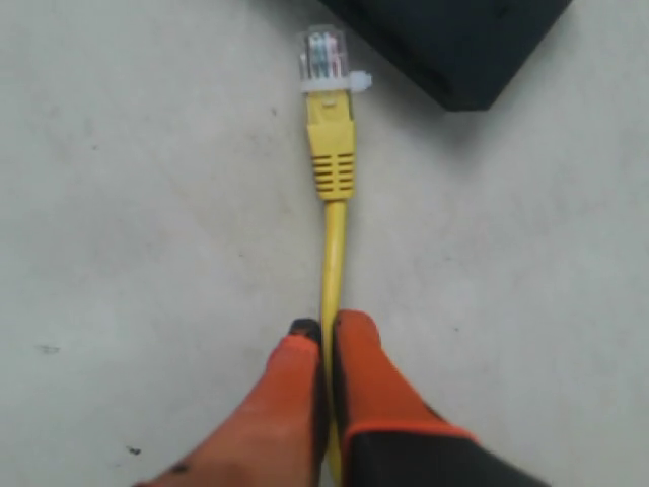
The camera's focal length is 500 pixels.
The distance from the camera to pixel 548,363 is 6.5 in.
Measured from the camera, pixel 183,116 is 5.1 in away.
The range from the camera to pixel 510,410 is 6.5 in.
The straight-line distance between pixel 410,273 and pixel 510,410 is 2.4 in.
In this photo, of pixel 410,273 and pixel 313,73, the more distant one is pixel 410,273.
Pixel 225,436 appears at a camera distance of 2.8 in.
